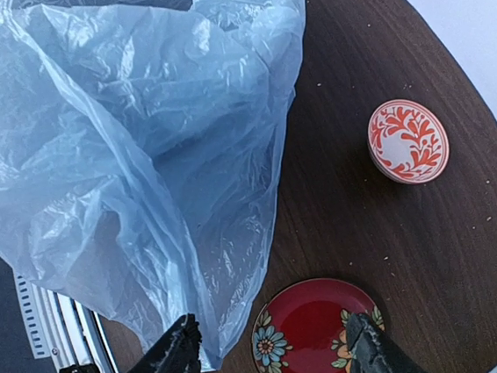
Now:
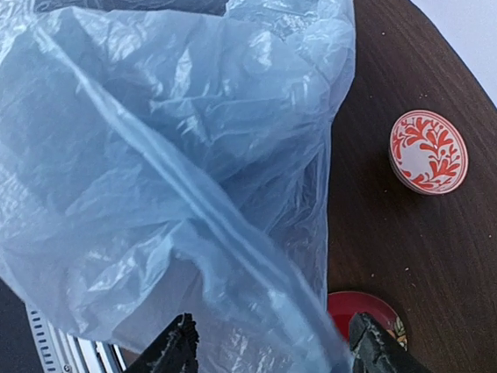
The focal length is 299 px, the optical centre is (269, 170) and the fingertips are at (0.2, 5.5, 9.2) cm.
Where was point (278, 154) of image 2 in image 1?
[215, 131]
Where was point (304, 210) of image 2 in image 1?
[259, 190]
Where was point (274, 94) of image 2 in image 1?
[210, 75]
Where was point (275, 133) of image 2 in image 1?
[209, 111]
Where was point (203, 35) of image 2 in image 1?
[148, 25]
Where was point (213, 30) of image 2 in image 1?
[157, 20]
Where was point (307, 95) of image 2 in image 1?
[243, 76]
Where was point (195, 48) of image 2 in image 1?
[139, 37]
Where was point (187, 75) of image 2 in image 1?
[131, 60]
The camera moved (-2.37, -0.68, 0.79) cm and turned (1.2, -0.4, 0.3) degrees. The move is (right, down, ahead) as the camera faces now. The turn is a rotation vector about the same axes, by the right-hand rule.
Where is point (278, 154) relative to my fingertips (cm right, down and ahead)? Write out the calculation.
Match in image 1: (215, 131)
Lens distortion: small
With the camera's turn undone = (215, 131) rotated by (-1.2, 0.4, -0.3) degrees = (217, 138)
Shift in x = 217 - 278 = -61 px
Pixels from centre = 217 - 269 = -52 px
Depth = (focal length * move right - pixels from centre * move ahead) / shift = (299 * (-2.37) - (-52) * 0.79) / (-61) = (-708.63 - (-41.08)) / (-61) = -667.55 / (-61) = 10.9 cm
Right of the camera = (x - centre x) * depth / focal length = (278 - 269) * 10.9 / 299 = 0.3 cm
Down from the camera = (y - centre y) * depth / focal length = (154 - 170) * 10.9 / 299 = -0.6 cm
From the fingertips = (right, down, depth) - fingertips = (0.3, -0.6, 10.9) - (0.2, 5.5, 9.2) = (0.1, -6.1, 1.7) cm
Would the fingertips close on that exact spot? no
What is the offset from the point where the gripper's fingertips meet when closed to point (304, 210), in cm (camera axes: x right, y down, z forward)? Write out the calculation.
Match in image 1: (259, 190)
Lens distortion: small
With the camera's turn undone = (259, 190) rotated by (-1.2, 0.4, -0.3) degrees = (261, 196)
Shift in x = 261 - 304 = -43 px
Pixels from centre = 261 - 269 = -8 px
Depth = (focal length * move right - pixels from centre * move ahead) / shift = (299 * (-2.37) - (-8) * 0.79) / (-43) = (-708.63 - (-6.32)) / (-43) = -702.31 / (-43) = 16.3 cm
Right of the camera = (x - centre x) * depth / focal length = (304 - 269) * 16.3 / 299 = 1.9 cm
Down from the camera = (y - centre y) * depth / focal length = (210 - 170) * 16.3 / 299 = 2.2 cm
From the fingertips = (right, down, depth) - fingertips = (1.9, 2.2, 16.3) - (0.2, 5.5, 9.2) = (1.7, -3.3, 7.1) cm
Would the fingertips close on that exact spot? no
